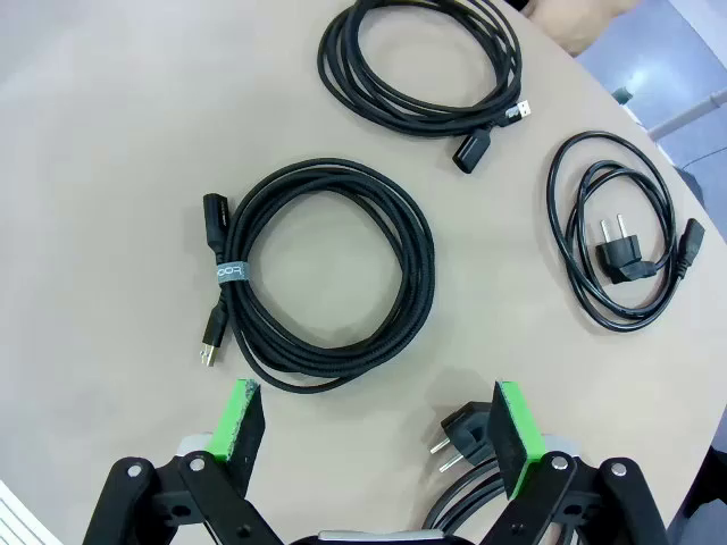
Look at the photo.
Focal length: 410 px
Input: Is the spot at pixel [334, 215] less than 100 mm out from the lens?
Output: No
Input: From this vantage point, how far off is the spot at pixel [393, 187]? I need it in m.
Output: 0.256
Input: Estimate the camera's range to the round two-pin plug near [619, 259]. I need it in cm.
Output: 26.8
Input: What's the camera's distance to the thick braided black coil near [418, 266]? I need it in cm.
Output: 25.3
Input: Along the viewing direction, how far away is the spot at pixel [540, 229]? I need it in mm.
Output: 285
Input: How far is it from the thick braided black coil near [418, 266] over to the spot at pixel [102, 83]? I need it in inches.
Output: 10.8
